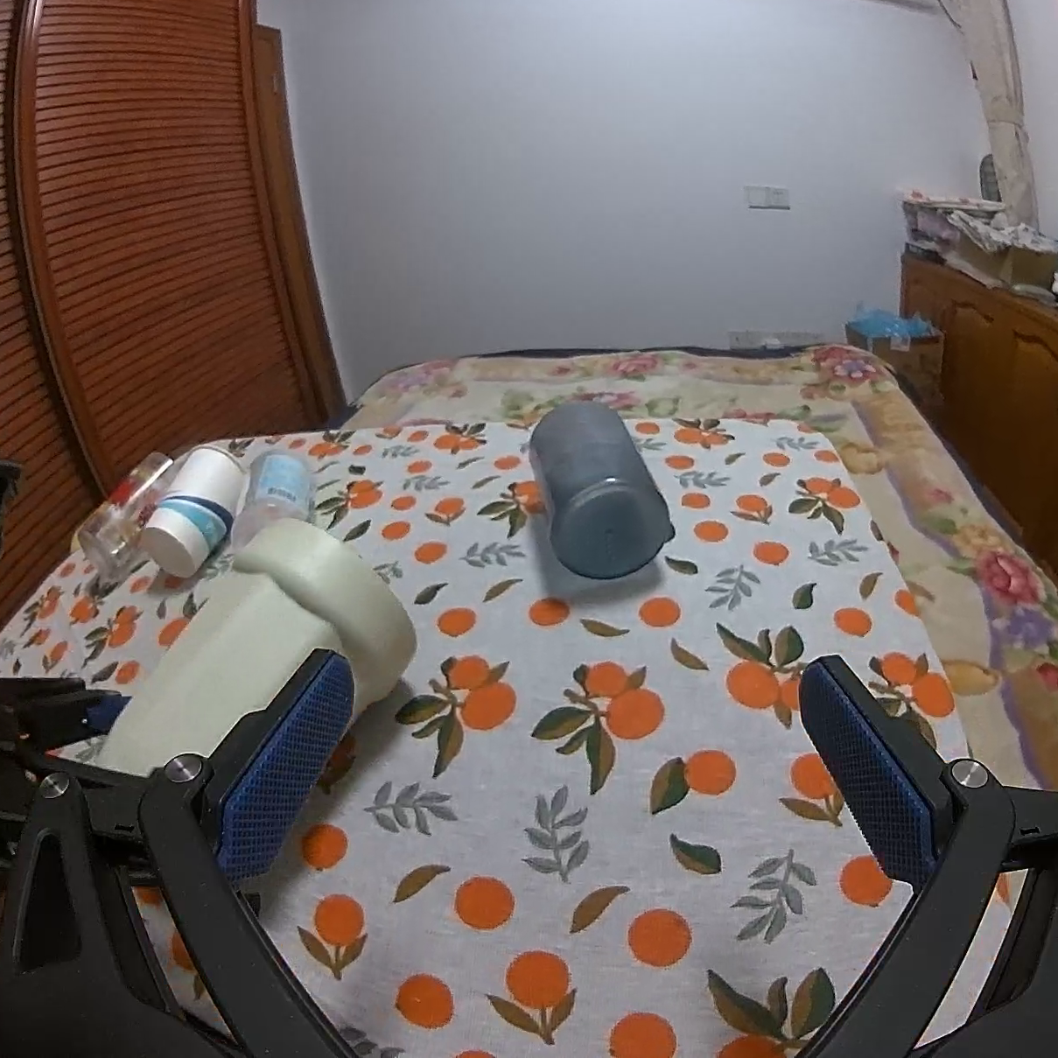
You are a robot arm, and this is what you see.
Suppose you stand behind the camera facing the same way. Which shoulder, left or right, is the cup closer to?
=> left
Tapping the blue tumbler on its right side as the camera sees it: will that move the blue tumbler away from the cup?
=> no
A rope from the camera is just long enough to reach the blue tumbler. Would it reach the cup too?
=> yes
